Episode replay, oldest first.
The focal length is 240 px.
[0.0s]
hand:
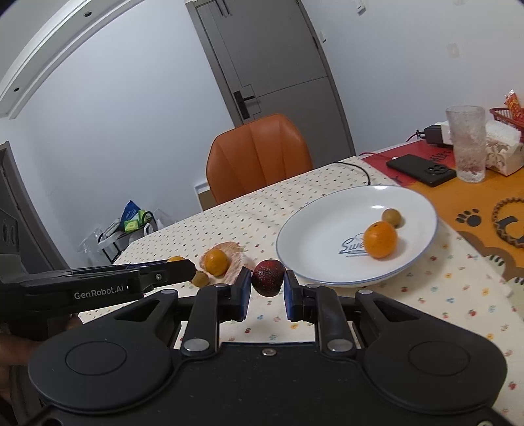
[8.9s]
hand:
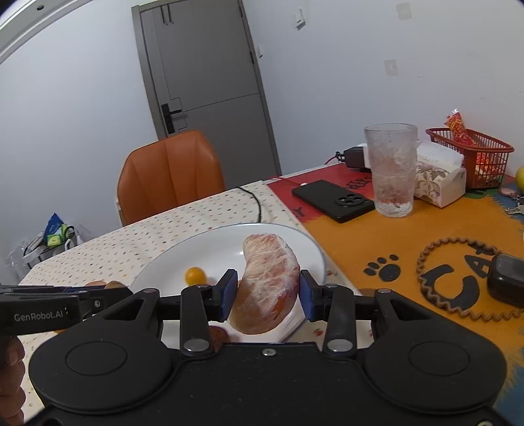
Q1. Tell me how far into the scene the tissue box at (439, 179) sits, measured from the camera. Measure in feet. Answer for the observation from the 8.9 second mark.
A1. Roughly 1.0 ft.

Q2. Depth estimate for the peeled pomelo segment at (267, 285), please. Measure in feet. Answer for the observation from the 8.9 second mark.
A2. Approximately 0.4 ft.

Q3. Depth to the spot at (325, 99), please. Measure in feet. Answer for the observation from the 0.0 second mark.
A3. I'd say 5.8 ft.

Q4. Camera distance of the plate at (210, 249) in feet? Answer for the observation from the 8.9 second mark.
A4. I'd say 1.0 ft.

